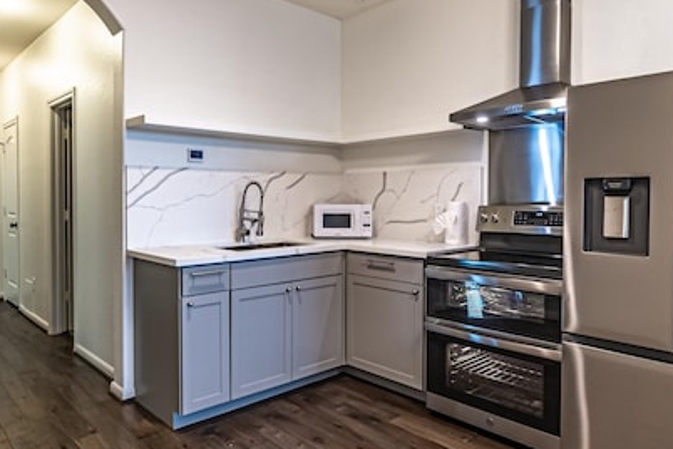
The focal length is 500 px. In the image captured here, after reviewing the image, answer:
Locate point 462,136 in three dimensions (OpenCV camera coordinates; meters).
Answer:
(0.85, -0.61, 3.53)

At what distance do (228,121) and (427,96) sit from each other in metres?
1.46

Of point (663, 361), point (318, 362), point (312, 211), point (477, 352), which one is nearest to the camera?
point (663, 361)

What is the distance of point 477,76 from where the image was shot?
345 centimetres

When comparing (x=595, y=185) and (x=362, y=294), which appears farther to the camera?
(x=362, y=294)

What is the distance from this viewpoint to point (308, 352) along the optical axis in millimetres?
3279

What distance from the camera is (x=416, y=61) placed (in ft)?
12.4

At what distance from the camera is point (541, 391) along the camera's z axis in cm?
258

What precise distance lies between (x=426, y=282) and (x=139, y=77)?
2143 mm

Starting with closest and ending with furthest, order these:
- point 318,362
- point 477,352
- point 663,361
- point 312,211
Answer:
point 663,361, point 477,352, point 318,362, point 312,211

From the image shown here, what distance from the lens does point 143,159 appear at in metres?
3.07

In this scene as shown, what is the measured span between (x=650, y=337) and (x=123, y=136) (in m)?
2.84

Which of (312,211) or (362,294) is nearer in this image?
(362,294)

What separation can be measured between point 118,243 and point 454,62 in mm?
2570

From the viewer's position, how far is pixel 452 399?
291 cm

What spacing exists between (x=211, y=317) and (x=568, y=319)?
175 centimetres

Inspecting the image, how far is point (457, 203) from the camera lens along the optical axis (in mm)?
3435

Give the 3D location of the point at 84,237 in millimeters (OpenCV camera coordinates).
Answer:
(-1994, 97, 3810)

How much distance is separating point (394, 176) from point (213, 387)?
2085mm

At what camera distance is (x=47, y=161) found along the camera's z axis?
4294 millimetres

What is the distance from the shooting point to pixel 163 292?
8.98 ft

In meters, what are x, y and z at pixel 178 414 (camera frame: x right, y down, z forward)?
(-0.86, 1.02, 2.68)
